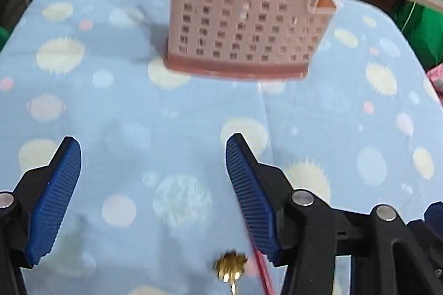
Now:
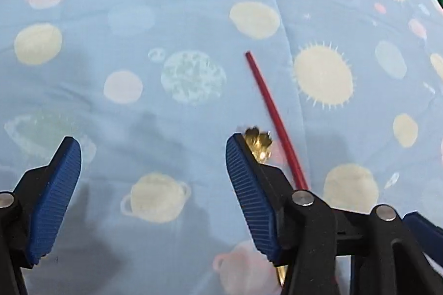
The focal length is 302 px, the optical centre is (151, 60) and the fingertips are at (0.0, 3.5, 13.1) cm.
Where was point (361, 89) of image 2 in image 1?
[338, 202]
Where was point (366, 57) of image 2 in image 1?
[347, 168]
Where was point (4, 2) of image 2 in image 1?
[6, 106]
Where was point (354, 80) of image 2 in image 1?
[332, 194]
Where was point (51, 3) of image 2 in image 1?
[51, 115]
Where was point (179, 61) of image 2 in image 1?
[169, 186]
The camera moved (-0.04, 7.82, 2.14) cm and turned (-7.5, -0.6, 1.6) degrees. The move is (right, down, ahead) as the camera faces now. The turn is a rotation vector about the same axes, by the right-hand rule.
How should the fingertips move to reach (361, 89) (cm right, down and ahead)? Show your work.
Match in image 1: (338, 202)
Lens distortion: too large to triangulate
Depth ≈ 22.7 cm
Right of the camera ≈ 19.2 cm
Down from the camera ≈ 2.6 cm
From the fingertips = (right, down, depth) - fingertips = (19.2, 2.6, 22.7) - (0.0, 3.5, 13.1) = (19.2, -0.9, 9.6) cm
Between the fingers? no
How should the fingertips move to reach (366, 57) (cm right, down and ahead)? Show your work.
Match in image 1: (347, 168)
Lens distortion: too large to triangulate
Depth ≈ 24.9 cm
Right of the camera ≈ 21.7 cm
Down from the camera ≈ -0.3 cm
From the fingertips = (right, down, depth) - fingertips = (21.7, -0.3, 24.9) - (0.0, 3.5, 13.1) = (21.7, -3.8, 11.8) cm
Between the fingers? no
